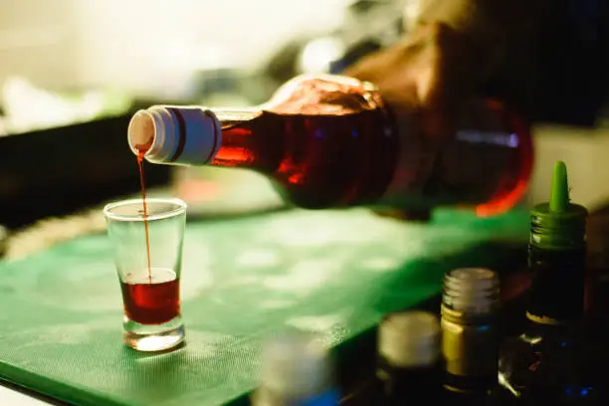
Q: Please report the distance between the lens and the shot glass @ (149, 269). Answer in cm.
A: 63.1cm
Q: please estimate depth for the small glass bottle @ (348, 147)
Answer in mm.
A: 690mm
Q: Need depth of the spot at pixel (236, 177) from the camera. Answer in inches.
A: 39.8in
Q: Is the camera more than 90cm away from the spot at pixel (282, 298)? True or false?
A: False
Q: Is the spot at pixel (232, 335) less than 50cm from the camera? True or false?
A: False
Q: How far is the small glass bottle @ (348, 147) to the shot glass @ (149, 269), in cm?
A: 13.5cm
